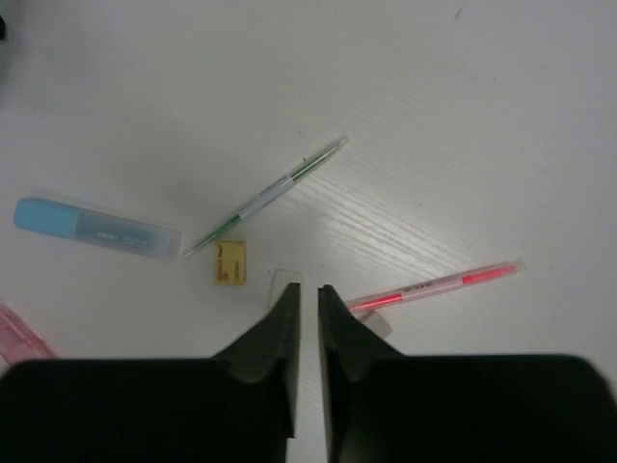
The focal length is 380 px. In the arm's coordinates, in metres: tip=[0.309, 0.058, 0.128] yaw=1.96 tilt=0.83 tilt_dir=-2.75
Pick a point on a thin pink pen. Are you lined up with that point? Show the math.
Thin pink pen: pixel (434, 285)
Going straight down, the gripper lands at: (310, 259)
Error right in the picture ≈ 0.096 m
Error up in the picture ≈ -0.021 m
Picture right, in the arm's axes = (cos(yaw), sin(yaw)) = (cos(1.96), sin(1.96)) = (-0.379, 0.925)
Picture up, in the arm's axes = (-sin(yaw), cos(yaw)) = (-0.925, -0.379)
Move = error right · picture right + error up · picture up = 0.096 · (-0.379, 0.925) + (-0.021) · (-0.925, -0.379) = (-0.017, 0.097) m
Goal = tip + move = (0.309, 0.058) + (-0.017, 0.097) = (0.292, 0.155) m
Length of the move = √((-0.017)² + 0.097²) = 0.098 m
Lined up (within 0.02 m)? 0.098 ≥ 0.02, so no
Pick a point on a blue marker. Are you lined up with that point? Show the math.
Blue marker: pixel (96, 228)
Going straight down, the gripper lands at: (310, 259)
Error right in the picture ≈ -0.158 m
Error up in the picture ≈ 0.025 m
Picture right, in the arm's axes = (cos(yaw), sin(yaw)) = (cos(1.96), sin(1.96)) = (-0.379, 0.925)
Picture up, in the arm's axes = (-sin(yaw), cos(yaw)) = (-0.925, -0.379)
Move = error right · picture right + error up · picture up = -0.158 · (-0.379, 0.925) + 0.025 · (-0.925, -0.379) = (0.037, -0.156) m
Goal = tip + move = (0.309, 0.058) + (0.037, -0.156) = (0.346, -0.098) m
Length of the move = √(0.037² + (-0.156)²) = 0.160 m
Lined up (within 0.02 m)? 0.160 ≥ 0.02, so no
